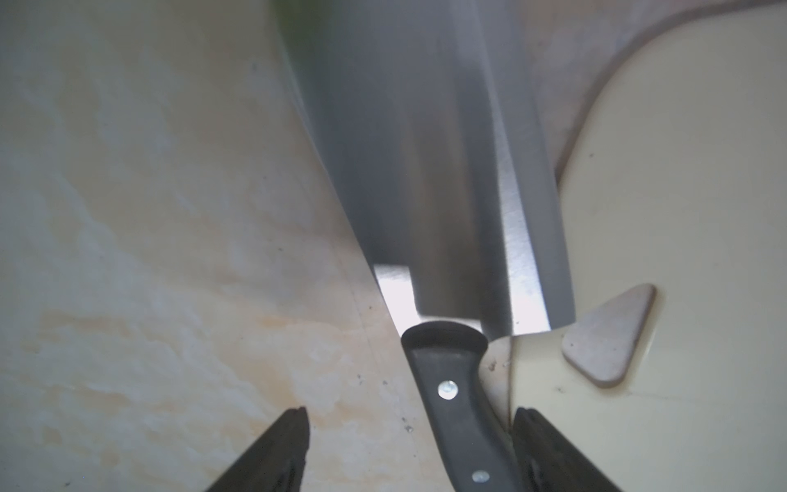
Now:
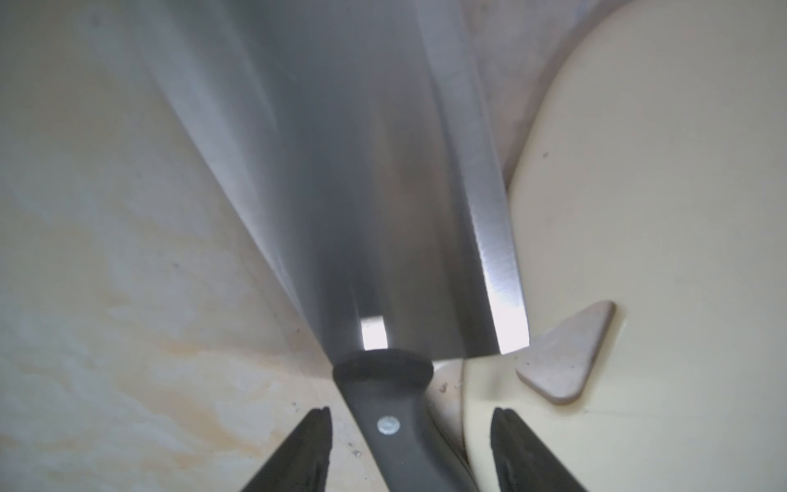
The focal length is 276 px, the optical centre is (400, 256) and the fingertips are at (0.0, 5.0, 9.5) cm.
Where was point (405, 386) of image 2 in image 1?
[465, 353]
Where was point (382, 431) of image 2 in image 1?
[441, 395]
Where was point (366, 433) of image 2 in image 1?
[427, 399]
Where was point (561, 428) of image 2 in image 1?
[605, 410]
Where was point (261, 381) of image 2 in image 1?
[334, 353]
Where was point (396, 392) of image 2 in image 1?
[456, 359]
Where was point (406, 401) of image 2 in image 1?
[464, 367]
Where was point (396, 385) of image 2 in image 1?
[457, 352]
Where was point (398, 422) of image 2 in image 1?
[456, 387]
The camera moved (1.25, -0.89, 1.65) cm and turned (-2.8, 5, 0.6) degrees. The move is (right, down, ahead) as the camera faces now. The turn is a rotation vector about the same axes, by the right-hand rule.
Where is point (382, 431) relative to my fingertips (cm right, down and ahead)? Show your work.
In image 1: (441, 395)
Lens distortion: small
With the camera's turn undone = (441, 395) rotated by (2.8, -5, -0.6) degrees = (417, 377)
Disparity in y = 377 - 431 = -54 px
Pixels from centre = 377 - 256 = 121 px
Depth = (focal length * move down - pixels from centre * move ahead) / disparity = (276 * (-0.89) - 121 * 1.65) / (-54) = (-245.64 - 199.65) / (-54) = -445.29 / (-54) = 8.2 cm
Right of the camera ~ -0.6 cm
Down from the camera ~ 4.9 cm
Offset = (right, down, depth) - fingertips = (-0.6, 4.9, 8.2) - (0.0, 5.0, 9.5) = (-0.6, -0.1, -1.3) cm
Would the fingertips close on that exact spot? yes
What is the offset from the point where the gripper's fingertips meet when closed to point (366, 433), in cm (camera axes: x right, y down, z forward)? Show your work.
In image 1: (427, 399)
Lens distortion: small
With the camera's turn undone = (427, 399) rotated by (2.8, -5, -0.6) degrees = (404, 382)
Disparity in y = 382 - 433 = -51 px
Pixels from centre = 382 - 256 = 126 px
Depth = (focal length * move down - pixels from centre * move ahead) / disparity = (276 * (-0.89) - 126 * 1.65) / (-51) = (-245.64 - 207.9) / (-51) = -453.54 / (-51) = 8.9 cm
Right of the camera ~ -1.1 cm
Down from the camera ~ 5.4 cm
Offset = (right, down, depth) - fingertips = (-1.1, 5.4, 8.9) - (0.0, 5.0, 9.5) = (-1.1, 0.4, -0.6) cm
Would the fingertips close on that exact spot? yes
